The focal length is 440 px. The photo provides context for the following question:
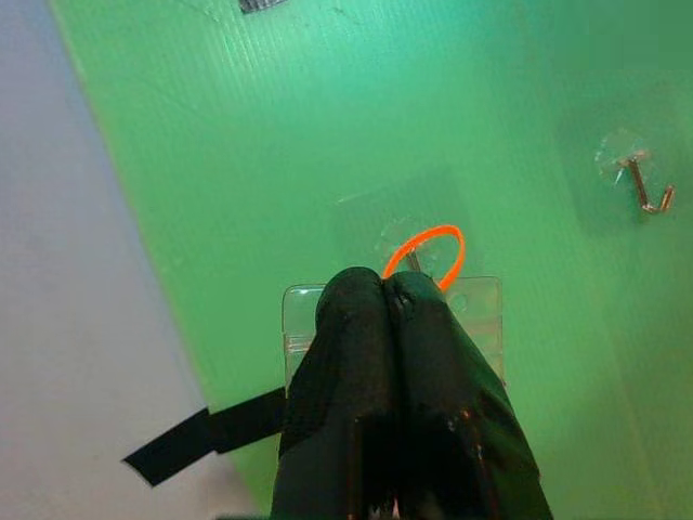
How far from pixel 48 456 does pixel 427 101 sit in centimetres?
20.2

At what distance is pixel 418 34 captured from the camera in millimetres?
167

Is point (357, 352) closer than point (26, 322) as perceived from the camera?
Yes

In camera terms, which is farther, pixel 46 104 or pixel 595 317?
pixel 595 317

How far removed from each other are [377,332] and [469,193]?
11.6cm

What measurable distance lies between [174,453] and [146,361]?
39 mm

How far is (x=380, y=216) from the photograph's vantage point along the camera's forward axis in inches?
6.67

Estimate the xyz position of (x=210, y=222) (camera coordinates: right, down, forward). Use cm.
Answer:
(-5.2, -1.4, 16.5)

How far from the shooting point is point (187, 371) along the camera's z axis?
17.1 cm

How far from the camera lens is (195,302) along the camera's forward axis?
0.550 ft

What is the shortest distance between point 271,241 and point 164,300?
47 mm

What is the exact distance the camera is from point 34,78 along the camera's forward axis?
159 millimetres

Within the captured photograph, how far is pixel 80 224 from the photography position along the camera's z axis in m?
0.17

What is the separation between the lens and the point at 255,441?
176 millimetres

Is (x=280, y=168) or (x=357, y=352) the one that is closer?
(x=357, y=352)

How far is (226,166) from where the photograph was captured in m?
0.16

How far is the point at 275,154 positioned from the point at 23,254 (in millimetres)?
102

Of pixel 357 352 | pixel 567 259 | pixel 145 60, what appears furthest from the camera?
pixel 567 259

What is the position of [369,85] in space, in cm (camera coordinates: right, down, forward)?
(0.7, -6.6, 16.6)

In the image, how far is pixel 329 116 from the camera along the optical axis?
0.543 feet

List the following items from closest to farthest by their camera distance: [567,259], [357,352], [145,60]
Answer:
[357,352] < [145,60] < [567,259]

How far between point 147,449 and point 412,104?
170mm

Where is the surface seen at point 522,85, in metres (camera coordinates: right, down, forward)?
(0.067, -0.068, 0.171)
